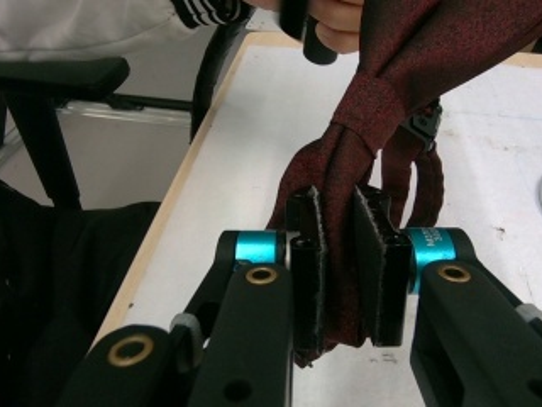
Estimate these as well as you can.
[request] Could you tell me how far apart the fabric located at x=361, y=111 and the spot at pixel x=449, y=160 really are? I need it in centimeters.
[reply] The distance separating the fabric located at x=361, y=111 and the spot at pixel x=449, y=160 is roughly 29.2 cm.
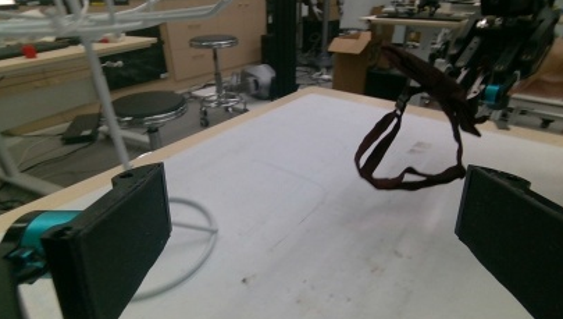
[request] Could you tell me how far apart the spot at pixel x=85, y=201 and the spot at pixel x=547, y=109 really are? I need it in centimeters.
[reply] The distance separating the spot at pixel x=85, y=201 and the spot at pixel x=547, y=109 is roughly 285.4 cm.
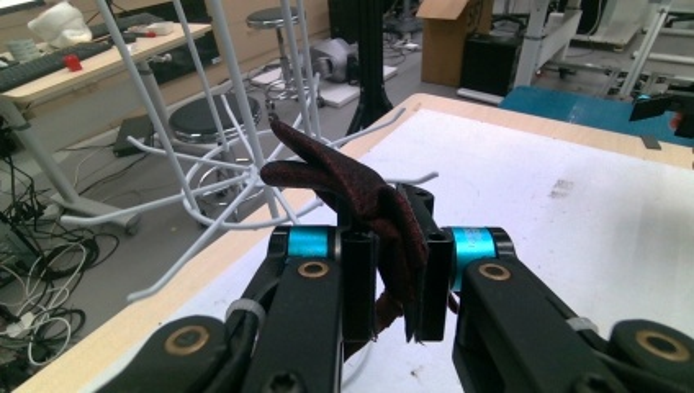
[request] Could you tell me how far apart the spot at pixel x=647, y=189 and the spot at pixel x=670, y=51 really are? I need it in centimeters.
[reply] The distance separating the spot at pixel x=647, y=189 and the spot at pixel x=670, y=51 is roughly 285.6 cm.
